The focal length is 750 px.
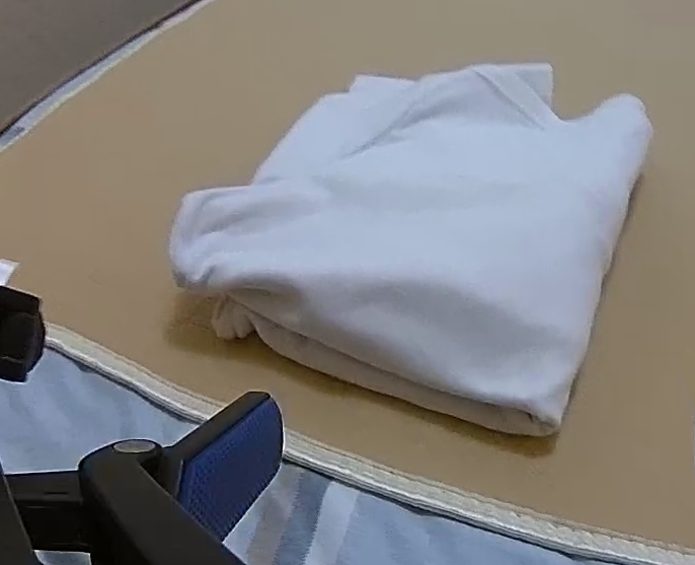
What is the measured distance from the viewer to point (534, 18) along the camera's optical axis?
81.1cm

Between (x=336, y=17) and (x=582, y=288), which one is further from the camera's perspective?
(x=336, y=17)

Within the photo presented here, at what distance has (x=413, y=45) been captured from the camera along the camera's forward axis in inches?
30.92

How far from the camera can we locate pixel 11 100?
1778 millimetres

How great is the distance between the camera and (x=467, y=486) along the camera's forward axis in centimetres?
39.5

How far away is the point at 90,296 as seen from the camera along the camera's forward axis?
1.778 ft

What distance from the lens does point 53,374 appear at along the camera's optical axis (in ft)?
1.59

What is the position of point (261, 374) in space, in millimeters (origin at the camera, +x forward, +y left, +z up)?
(471, 53, -56)

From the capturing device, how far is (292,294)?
17.92 inches

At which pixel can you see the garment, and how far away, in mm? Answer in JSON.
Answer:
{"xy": [426, 238], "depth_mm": 469}

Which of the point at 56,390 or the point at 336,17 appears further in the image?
the point at 336,17

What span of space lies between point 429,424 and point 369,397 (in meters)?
0.04

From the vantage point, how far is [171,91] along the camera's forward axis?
76.4cm

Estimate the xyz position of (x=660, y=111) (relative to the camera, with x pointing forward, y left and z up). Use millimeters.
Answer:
(648, -279, 154)

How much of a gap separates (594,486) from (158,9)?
1996 millimetres

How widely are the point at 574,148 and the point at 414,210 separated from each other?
12.2 cm

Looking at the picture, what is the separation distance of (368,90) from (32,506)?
23.20 inches

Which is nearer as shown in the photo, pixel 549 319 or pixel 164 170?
pixel 549 319
